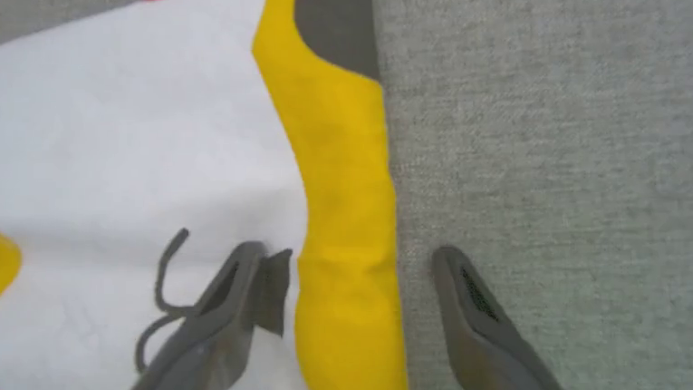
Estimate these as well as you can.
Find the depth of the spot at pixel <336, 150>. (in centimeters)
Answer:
Depth: 10.2 centimeters.
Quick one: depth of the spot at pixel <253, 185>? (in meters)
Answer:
Its depth is about 0.105 meters.
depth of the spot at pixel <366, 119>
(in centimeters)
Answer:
The depth is 10.2 centimeters.
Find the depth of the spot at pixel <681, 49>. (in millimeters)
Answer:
Around 91 millimeters.
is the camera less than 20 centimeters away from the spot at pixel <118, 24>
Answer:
yes
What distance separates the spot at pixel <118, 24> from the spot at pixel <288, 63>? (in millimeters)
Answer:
It comes to 50 millimeters.
